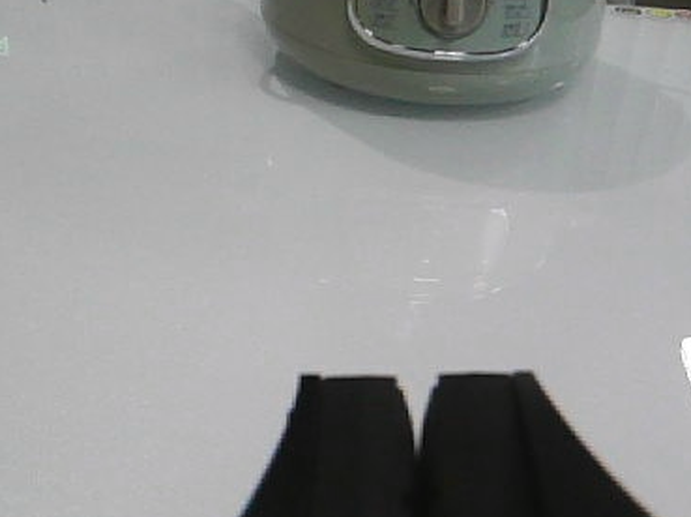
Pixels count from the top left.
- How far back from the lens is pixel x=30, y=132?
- About 0.55 meters from the camera.
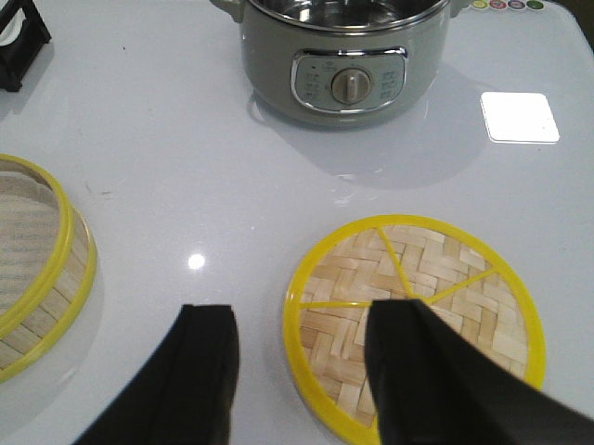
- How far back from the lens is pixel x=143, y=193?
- About 0.51 meters from the camera.
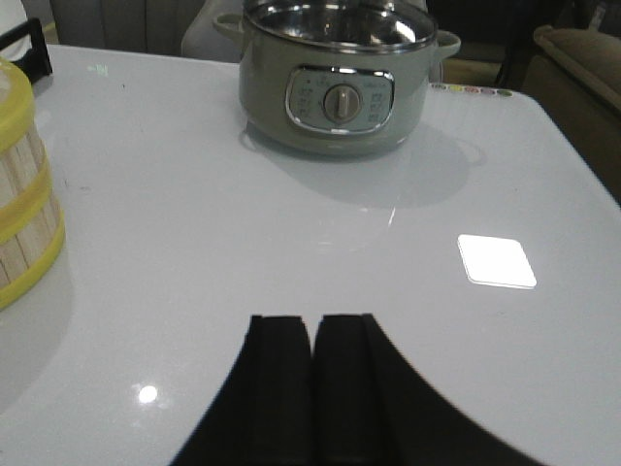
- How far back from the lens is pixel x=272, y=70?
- About 0.54 meters from the camera.
